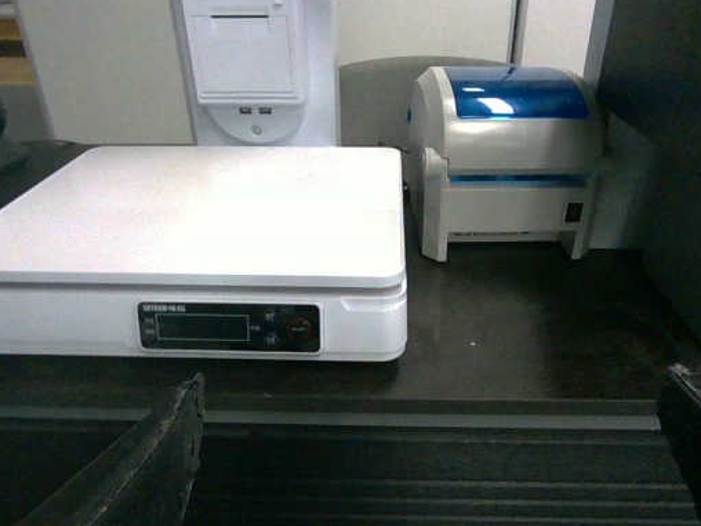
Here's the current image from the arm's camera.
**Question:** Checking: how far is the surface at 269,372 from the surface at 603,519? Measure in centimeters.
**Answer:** 29.8

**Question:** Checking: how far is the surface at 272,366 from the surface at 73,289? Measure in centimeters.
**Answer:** 15.2

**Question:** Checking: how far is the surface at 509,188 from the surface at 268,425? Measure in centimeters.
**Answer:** 30.9

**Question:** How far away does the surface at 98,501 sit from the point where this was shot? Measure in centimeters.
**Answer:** 7.2

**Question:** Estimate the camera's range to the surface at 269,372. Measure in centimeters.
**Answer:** 42.7

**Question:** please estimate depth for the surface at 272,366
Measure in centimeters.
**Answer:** 43.2

